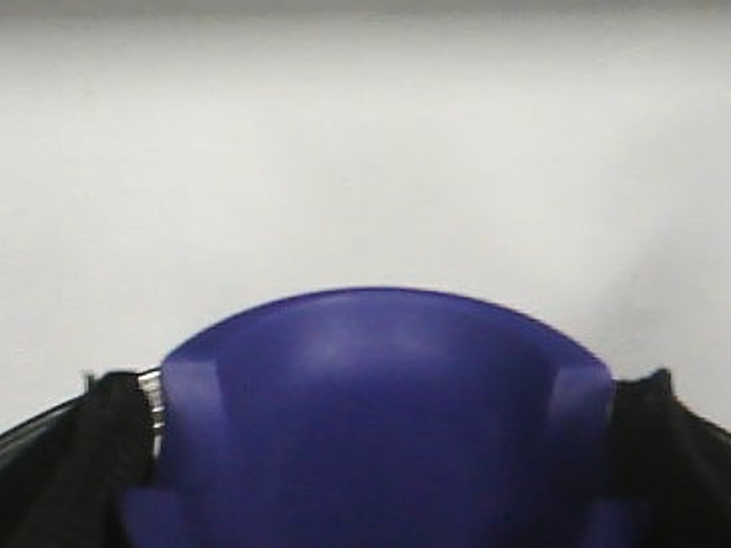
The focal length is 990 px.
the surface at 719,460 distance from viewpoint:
9.3cm
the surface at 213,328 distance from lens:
13.0cm
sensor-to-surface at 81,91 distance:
37.9cm
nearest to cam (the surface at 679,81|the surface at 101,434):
the surface at 101,434
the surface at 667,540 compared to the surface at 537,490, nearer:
the surface at 667,540
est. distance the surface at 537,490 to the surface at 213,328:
4.5cm
